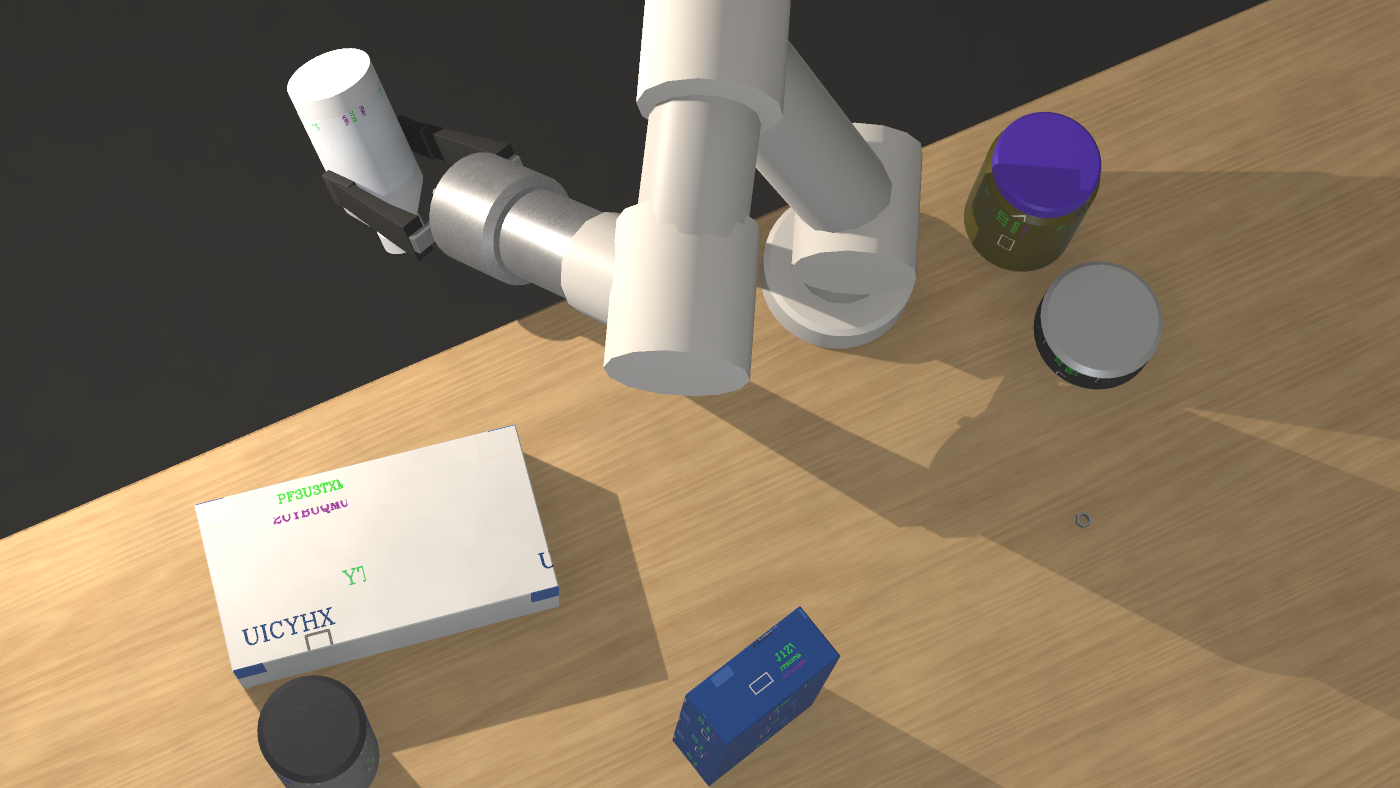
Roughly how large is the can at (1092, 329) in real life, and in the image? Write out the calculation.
Real span ≈ 8.8 cm
Opposite edges: (1052, 370), (1142, 280)
Span in the image = √((1142 - 1052)² + (370 - 280)²) = 127 px
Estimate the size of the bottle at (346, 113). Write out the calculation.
Real span ≈ 10.1 cm
Opposite edges: (319, 55), (388, 202)
Span in the image = √((388 - 319)² + (202 - 55)²) = 162 px
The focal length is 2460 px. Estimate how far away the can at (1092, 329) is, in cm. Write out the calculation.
Depth = focal length × real span / span in the image = 2460 × 8.8 / 127 = 170.5 cm
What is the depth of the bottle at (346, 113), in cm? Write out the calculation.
Depth = focal length × real span / span in the image = 2460 × 10.1 / 162 = 153.4 cm
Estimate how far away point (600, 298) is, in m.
1.375
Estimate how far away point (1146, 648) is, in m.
1.659
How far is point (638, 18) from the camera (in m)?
2.448
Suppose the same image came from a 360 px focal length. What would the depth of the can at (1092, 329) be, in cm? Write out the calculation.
Depth = focal length × real span / span in the image = 360 × 8.8 / 127 = 24.9 cm
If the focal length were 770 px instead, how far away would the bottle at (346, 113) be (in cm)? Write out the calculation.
Depth = focal length × real span / span in the image = 770 × 10.1 / 162 = 48.0 cm
